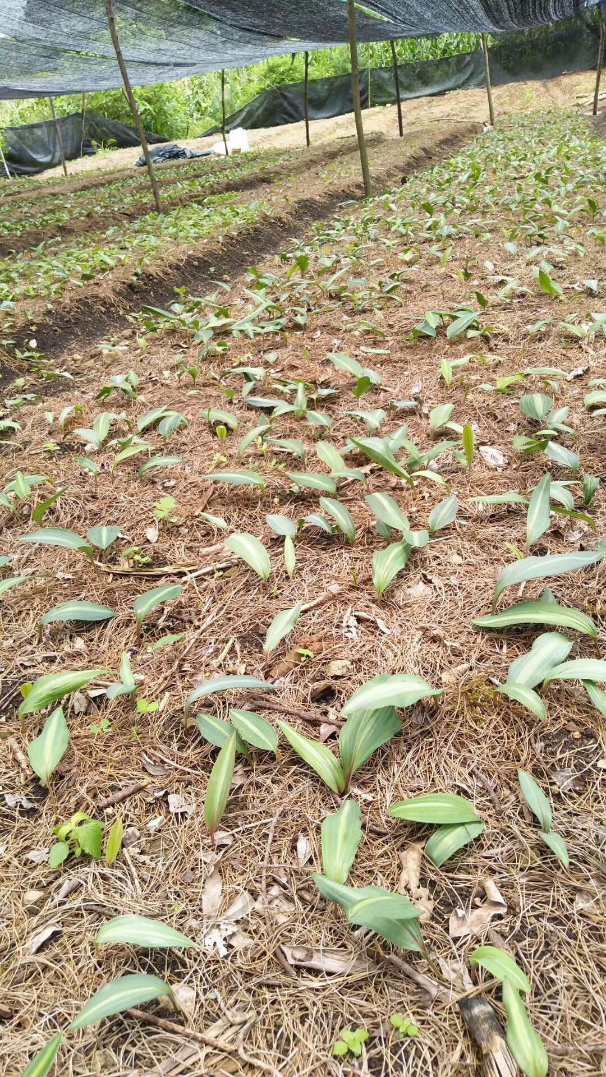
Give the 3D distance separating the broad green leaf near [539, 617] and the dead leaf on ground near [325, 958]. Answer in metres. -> 0.53
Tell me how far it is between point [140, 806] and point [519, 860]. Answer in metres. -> 0.51
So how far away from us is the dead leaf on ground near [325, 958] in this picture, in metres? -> 0.85
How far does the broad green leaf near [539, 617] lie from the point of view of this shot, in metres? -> 1.00
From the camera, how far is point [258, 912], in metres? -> 0.88
